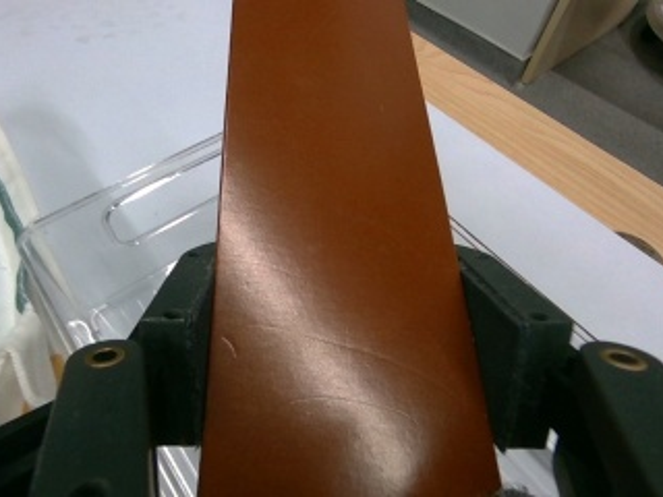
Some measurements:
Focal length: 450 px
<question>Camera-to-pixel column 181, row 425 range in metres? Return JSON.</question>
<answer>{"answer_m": 0.071}</answer>
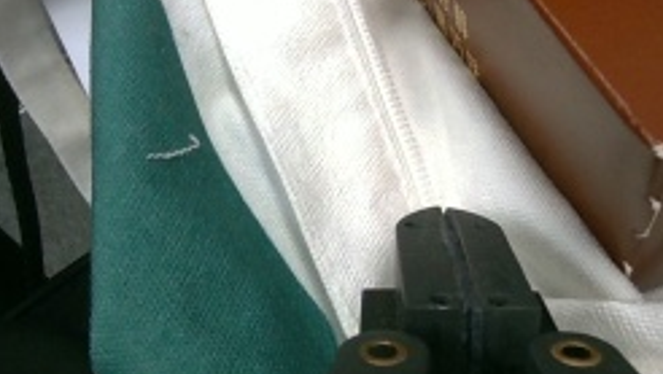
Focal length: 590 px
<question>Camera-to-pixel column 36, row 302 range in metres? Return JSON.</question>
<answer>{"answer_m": 0.378}</answer>
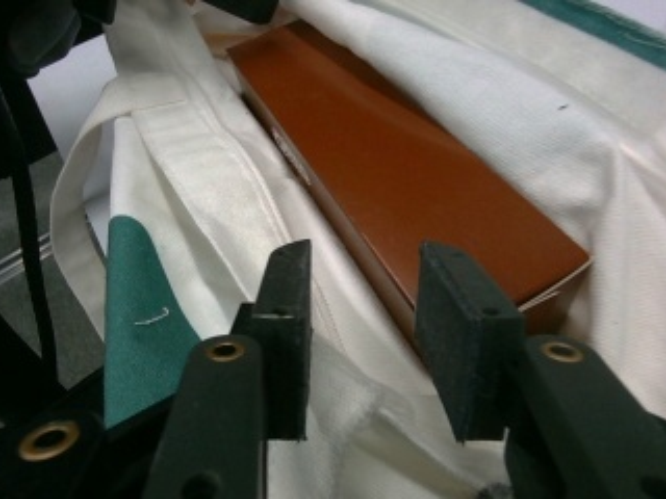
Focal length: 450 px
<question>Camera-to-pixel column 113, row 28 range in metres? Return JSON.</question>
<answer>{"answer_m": 0.230}</answer>
